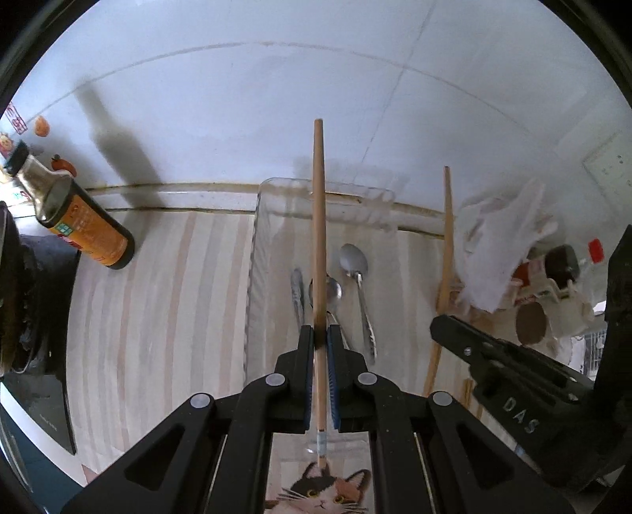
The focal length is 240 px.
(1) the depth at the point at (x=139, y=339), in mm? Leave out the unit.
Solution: 247
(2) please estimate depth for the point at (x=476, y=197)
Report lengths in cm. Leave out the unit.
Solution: 25.1
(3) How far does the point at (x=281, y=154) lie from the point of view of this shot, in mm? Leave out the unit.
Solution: 225
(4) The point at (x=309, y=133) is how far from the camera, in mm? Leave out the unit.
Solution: 196
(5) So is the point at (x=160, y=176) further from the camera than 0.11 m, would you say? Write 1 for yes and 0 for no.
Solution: 1
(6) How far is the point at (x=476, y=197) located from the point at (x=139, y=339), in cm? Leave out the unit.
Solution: 47.4
